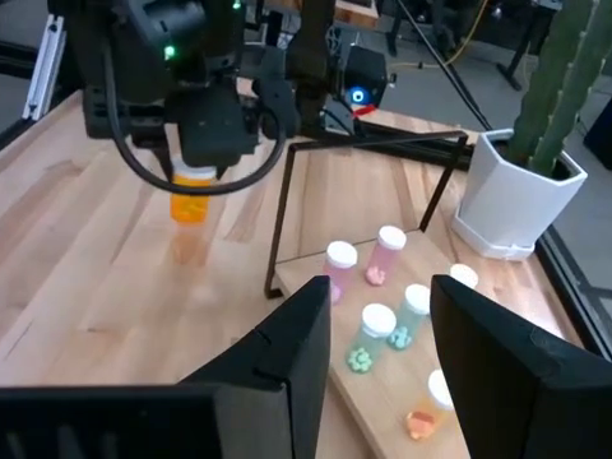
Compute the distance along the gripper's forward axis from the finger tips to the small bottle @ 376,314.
7 in
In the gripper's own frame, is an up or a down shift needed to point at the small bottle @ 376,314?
down
